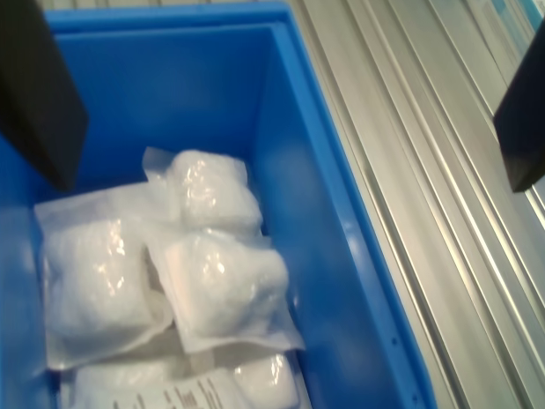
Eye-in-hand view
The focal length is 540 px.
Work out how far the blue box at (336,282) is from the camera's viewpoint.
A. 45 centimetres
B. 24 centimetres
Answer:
B. 24 centimetres
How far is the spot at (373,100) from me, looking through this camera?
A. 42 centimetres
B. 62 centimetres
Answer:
A. 42 centimetres
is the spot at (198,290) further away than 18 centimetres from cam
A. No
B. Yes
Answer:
B. Yes
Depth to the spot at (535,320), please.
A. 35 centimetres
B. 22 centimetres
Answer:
A. 35 centimetres
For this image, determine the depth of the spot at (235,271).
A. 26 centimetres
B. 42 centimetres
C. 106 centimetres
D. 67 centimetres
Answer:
A. 26 centimetres
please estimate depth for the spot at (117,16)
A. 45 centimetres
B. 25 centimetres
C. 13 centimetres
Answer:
B. 25 centimetres
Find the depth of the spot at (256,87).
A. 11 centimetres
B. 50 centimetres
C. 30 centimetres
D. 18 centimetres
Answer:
C. 30 centimetres
